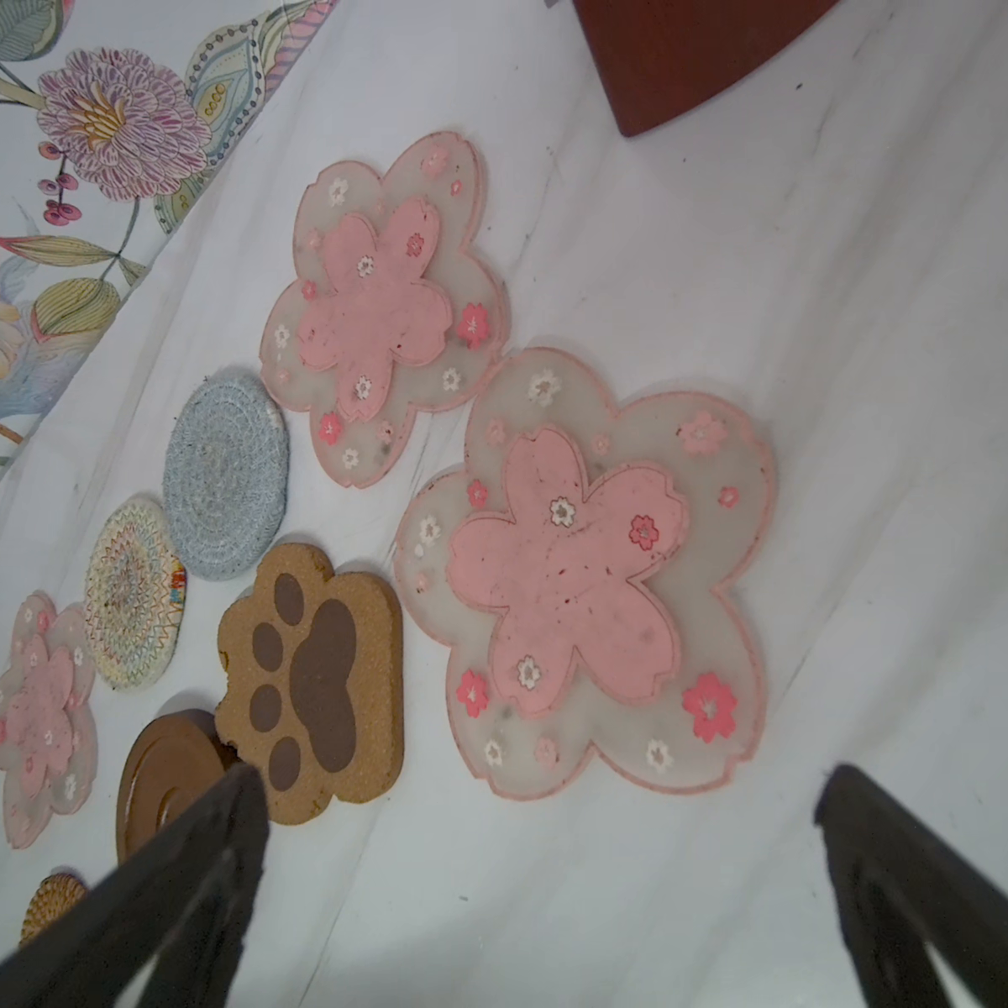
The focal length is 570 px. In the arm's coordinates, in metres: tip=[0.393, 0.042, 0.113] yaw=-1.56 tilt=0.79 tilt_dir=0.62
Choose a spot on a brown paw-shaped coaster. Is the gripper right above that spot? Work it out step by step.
Brown paw-shaped coaster: pixel (309, 638)
Spot straight below the gripper: (685, 690)
Error right in the image ≈ -0.170 m
Error up in the image ≈ 0.007 m
Image right, in the arm's axes = (cos(yaw), sin(yaw)) = (cos(-1.56), sin(-1.56)) = (0.011, -1.000)
Image up, in the arm's axes = (-sin(yaw), cos(yaw)) = (1.000, 0.011)
Move = error right × image right + error up × image up = -0.170 × (0.011, -1.000) + 0.007 × (1.000, 0.011) = (0.005, 0.170) m
New position = tip + move = (0.393, 0.042) + (0.005, 0.170) = (0.398, 0.212) m
Length of the move = √(0.005² + 0.170²) = 0.170 m
Lined up (within 0.02 m)? 0.170 ≥ 0.02, so no
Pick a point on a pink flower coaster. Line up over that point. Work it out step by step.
Pink flower coaster: pixel (572, 551)
Spot straight below the gripper: (685, 690)
Error right in the image ≈ -0.040 m
Error up in the image ≈ 0.041 m
Image right, in the arm's axes = (cos(yaw), sin(yaw)) = (cos(-1.56), sin(-1.56)) = (0.011, -1.000)
Image up, in the arm's axes = (-sin(yaw), cos(yaw)) = (1.000, 0.011)
Move = error right × image right + error up × image up = -0.040 × (0.011, -1.000) + 0.041 × (1.000, 0.011) = (0.041, 0.040) m
New position = tip + move = (0.393, 0.042) + (0.041, 0.040) = (0.434, 0.082) m
Length of the move = √(0.041² + 0.040²) = 0.057 m
Already lined up (within 0.02 m)? 0.057 ≥ 0.02, so no
